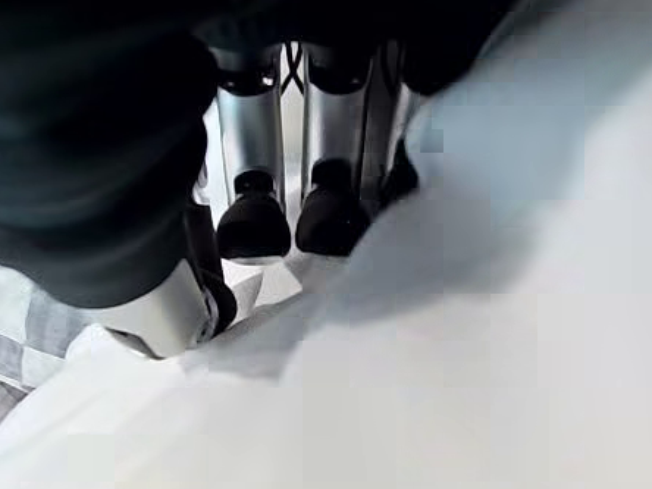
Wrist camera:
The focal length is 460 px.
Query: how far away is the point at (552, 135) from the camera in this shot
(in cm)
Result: About 11.8 cm from the camera.
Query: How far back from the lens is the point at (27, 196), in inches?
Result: Estimated at 2.4 in.
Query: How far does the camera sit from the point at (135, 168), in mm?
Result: Maybe 66 mm.
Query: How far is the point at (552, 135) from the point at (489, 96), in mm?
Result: Approximately 18 mm.
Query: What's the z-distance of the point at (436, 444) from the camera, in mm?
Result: I'd estimate 97 mm.
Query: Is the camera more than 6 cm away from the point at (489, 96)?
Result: Yes
